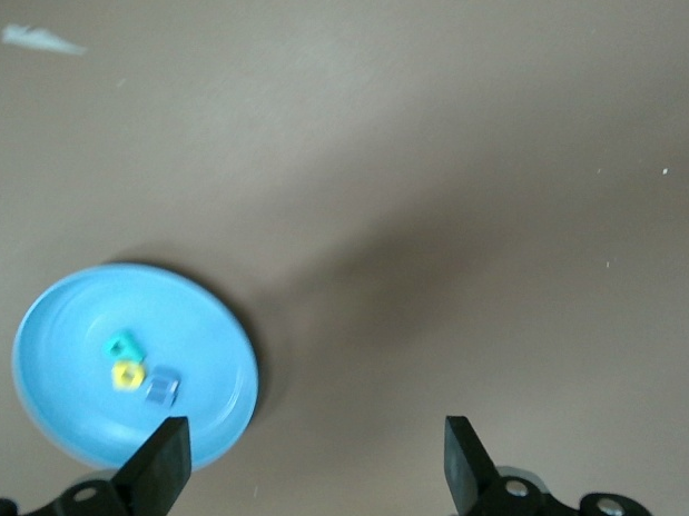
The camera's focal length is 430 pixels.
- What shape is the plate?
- The plate is round.
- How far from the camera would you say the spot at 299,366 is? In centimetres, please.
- ~38.4 centimetres
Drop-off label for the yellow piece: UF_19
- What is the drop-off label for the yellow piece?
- UF_19
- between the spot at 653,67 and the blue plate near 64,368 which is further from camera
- the blue plate near 64,368
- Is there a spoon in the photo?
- No, there isn't.
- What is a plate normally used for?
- It is normally used for holding or serving food.
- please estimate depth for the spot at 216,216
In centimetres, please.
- ~34.4 centimetres
